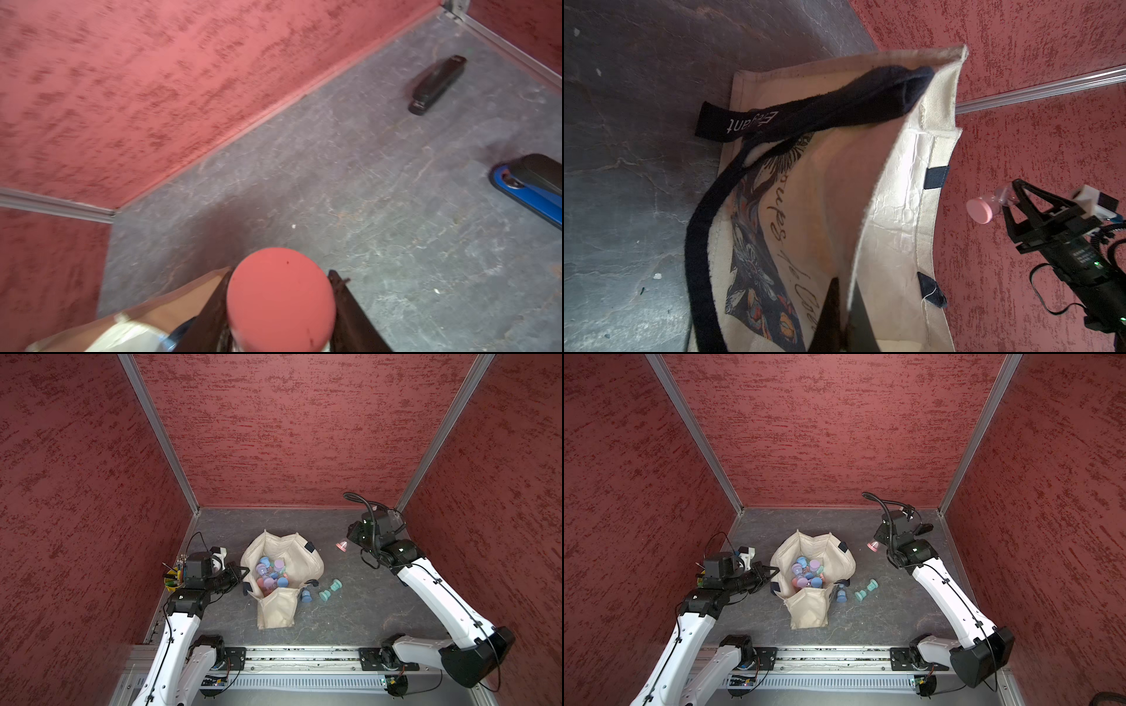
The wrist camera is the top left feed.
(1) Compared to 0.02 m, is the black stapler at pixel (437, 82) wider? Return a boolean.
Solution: True
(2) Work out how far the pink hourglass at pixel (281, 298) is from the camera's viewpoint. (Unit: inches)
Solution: Approx. 2.9 in.
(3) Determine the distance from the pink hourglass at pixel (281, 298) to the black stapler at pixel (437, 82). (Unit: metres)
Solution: Approx. 0.422 m.
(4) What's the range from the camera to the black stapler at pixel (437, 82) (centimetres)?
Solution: Approx. 33.7 cm.
